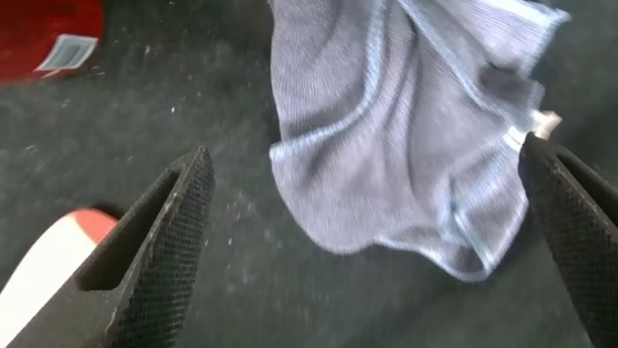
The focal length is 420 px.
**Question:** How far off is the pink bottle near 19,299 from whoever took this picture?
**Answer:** 18.9 centimeters

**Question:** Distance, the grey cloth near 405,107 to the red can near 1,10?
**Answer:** 14.2 centimeters

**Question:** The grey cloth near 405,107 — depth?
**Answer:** 17.9 centimeters

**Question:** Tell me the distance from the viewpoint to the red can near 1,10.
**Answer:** 11.7 centimeters

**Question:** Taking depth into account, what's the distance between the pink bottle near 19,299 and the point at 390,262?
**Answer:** 18.0 centimeters

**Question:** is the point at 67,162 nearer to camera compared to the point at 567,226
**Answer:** no

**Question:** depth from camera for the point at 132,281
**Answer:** 7.6 centimeters

